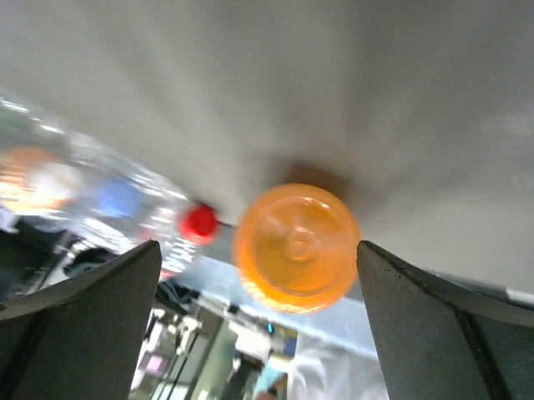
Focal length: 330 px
With respect to the gripper tips, the lateral displacement of the orange bottle at column 297, row 237 is two centimetres right.
